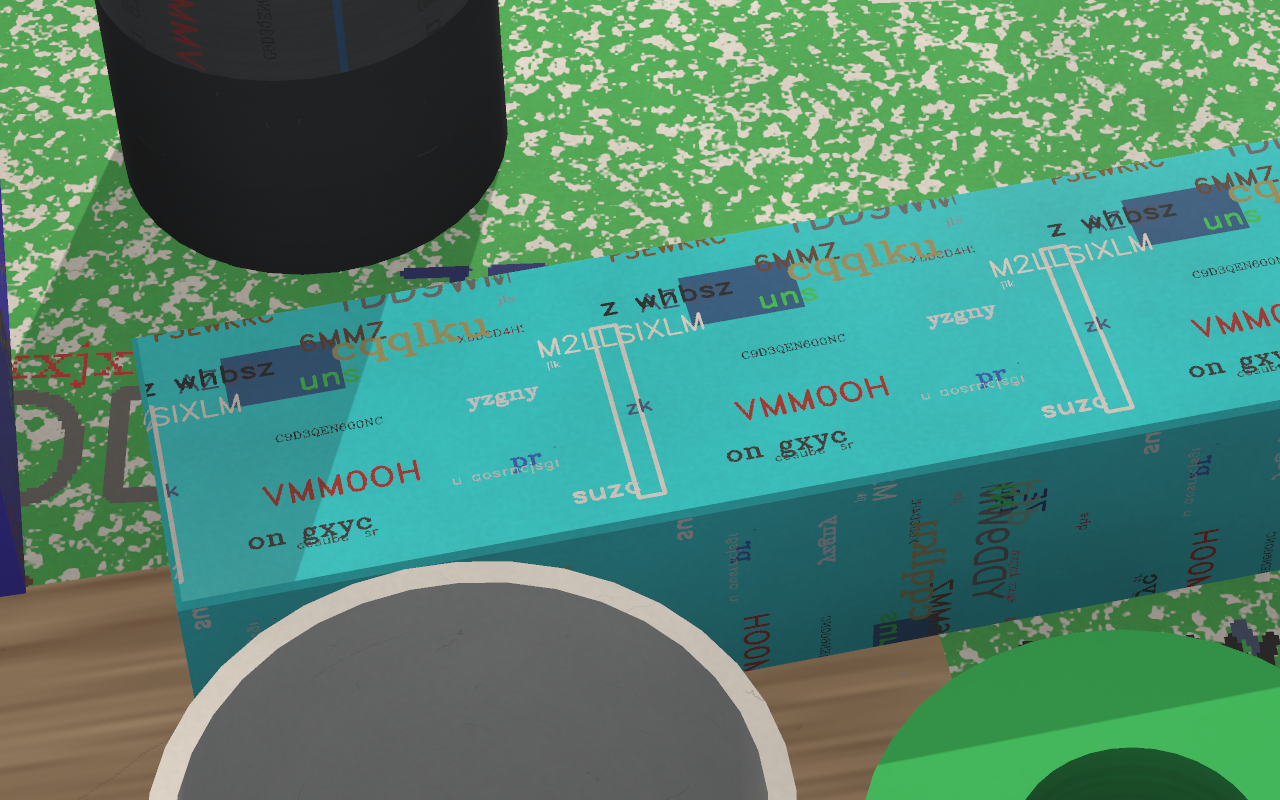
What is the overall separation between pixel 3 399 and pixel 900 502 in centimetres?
13.0

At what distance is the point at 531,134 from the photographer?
0.555 meters

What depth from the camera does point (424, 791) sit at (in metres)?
0.419

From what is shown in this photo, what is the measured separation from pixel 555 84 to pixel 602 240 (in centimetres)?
3.5

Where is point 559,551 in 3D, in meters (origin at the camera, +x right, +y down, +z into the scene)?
(-0.010, 0.019, 0.455)

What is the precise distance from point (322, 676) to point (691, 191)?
169mm

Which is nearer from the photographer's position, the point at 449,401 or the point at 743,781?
the point at 743,781

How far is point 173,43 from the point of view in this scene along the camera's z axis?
50.6 cm

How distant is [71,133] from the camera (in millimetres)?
558

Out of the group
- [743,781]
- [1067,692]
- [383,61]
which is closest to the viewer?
[743,781]

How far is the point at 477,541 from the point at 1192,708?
3.69 inches

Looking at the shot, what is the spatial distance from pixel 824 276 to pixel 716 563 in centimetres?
4.5

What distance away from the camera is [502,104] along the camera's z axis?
1.793ft

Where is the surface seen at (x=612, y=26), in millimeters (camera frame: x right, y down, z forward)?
(-4, -60, 571)

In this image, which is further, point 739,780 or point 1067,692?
point 1067,692

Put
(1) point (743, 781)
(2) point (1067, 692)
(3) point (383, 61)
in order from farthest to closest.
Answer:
(3) point (383, 61)
(2) point (1067, 692)
(1) point (743, 781)

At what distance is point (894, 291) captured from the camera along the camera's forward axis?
1.577 feet

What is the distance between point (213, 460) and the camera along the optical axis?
46.3 cm

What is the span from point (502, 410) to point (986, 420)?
0.208 ft

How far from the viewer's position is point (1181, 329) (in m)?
0.475

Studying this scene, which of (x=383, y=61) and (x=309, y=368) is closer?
(x=309, y=368)

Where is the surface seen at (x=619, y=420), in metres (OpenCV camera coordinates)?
(-0.003, 0.003, 0.466)

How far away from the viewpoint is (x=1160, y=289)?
0.480 metres
